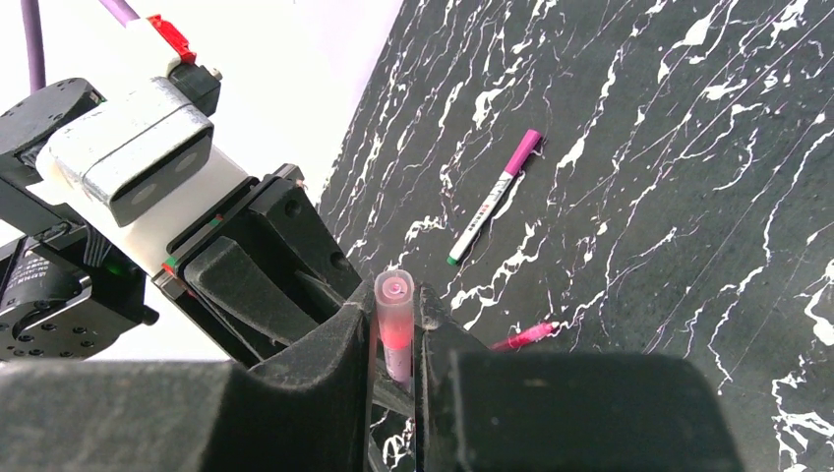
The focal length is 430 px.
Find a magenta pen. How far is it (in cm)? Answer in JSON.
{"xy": [528, 143], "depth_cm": 36.2}
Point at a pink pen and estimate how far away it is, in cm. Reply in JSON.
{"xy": [534, 333], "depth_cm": 32.2}
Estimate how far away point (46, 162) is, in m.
0.130
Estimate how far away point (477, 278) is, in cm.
38.6
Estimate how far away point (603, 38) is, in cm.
33.7
